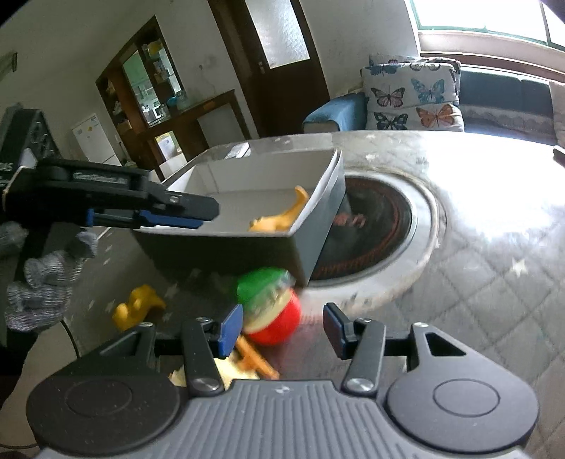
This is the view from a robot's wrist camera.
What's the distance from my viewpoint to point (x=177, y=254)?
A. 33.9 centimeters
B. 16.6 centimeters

A. 33.9 centimeters

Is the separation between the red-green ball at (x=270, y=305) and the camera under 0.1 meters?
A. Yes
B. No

B. No

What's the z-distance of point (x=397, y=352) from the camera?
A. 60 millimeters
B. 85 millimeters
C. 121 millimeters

B. 85 millimeters

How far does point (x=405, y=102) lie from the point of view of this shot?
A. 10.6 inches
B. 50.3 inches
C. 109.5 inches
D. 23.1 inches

B. 50.3 inches

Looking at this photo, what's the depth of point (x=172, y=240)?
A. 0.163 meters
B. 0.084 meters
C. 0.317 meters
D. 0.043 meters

C. 0.317 meters

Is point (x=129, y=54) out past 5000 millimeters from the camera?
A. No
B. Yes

A. No

